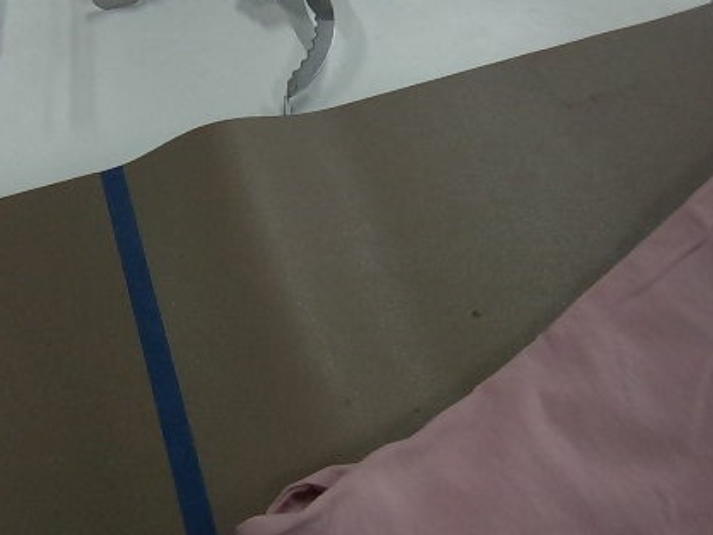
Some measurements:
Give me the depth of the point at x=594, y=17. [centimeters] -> The point at x=594, y=17 sits about 54.0 centimeters away.
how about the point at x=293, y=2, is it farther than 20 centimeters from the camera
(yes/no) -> yes
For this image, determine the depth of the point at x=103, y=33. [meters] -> Looks like 0.525 meters.
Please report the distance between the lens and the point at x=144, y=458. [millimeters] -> Estimated at 280 millimeters.
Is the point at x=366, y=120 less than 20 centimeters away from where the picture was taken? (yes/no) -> no
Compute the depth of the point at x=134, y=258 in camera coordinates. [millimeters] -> I'd say 319 millimeters.
